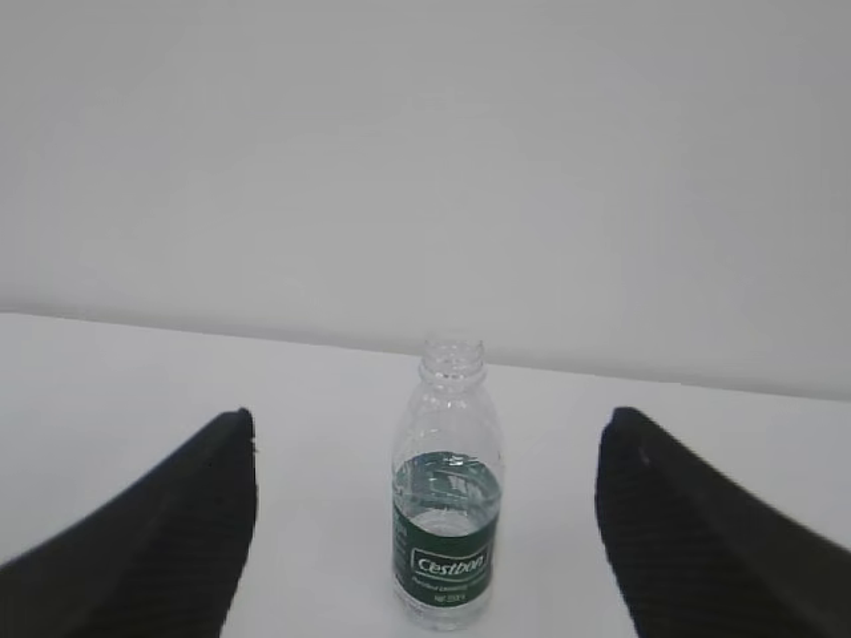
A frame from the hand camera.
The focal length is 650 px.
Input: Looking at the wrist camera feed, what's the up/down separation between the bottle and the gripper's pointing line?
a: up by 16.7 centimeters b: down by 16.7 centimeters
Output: b
